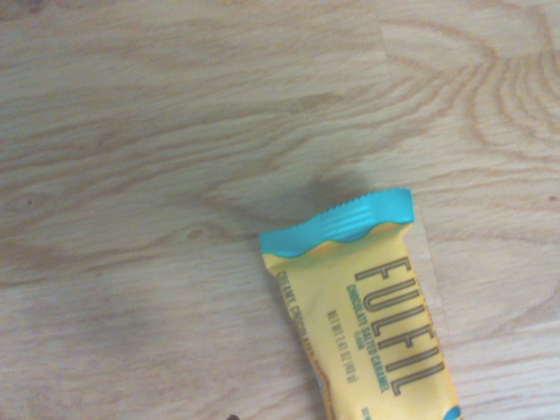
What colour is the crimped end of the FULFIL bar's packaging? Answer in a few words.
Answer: Bright turquoise blue
The wrapper at pixel (367, 325) and pixel (296, 66): distance in mm? A rough figure will do.
Answer: 98
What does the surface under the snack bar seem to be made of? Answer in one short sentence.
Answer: It seems to be made of light wood, or something with a wood-grain finish.
What's the distance to pixel (73, 292) from the camera position in mm? A rough figure will do.
Answer: 183
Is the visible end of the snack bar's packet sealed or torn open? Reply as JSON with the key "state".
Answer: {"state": "sealed"}
